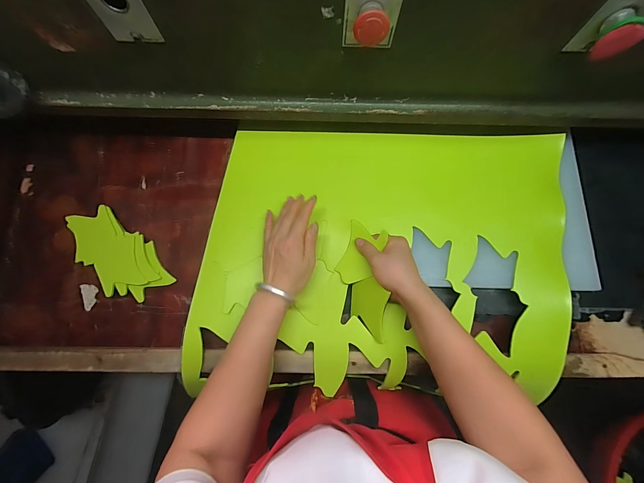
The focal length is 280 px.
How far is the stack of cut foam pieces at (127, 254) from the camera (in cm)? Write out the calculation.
Endpoints: (67, 216), (142, 303)
Physical size: about 19.7 cm
Apparent size = sqrt((142 - 67)^2 + (303 - 216)^2) = 115 px
Distance from the camera = focal length * physical size / apparent size = 280 * 19.7 / 115 = 48.0 cm
